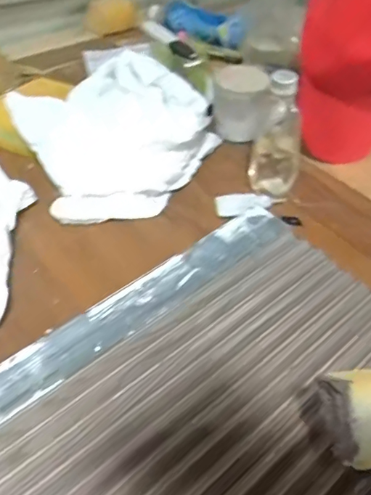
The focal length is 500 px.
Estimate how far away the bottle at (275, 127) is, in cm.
64.6
